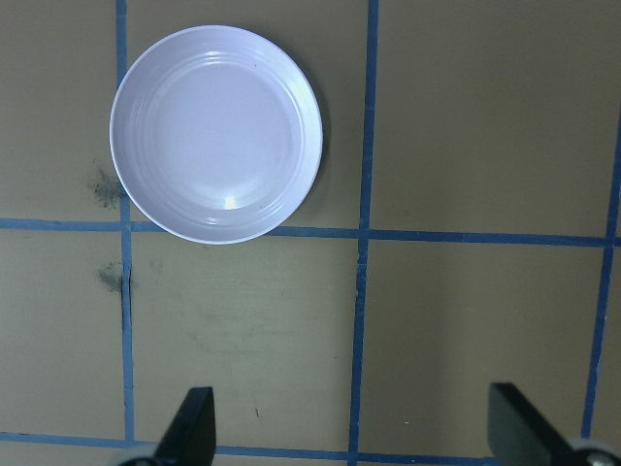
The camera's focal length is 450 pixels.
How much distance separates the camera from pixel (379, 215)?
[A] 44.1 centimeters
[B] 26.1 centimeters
A
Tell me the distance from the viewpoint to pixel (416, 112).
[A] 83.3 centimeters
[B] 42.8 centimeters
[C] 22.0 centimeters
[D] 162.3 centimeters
B
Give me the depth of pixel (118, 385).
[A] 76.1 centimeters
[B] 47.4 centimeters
B
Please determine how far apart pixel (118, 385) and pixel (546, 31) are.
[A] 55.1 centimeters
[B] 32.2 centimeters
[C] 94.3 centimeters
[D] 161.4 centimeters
A
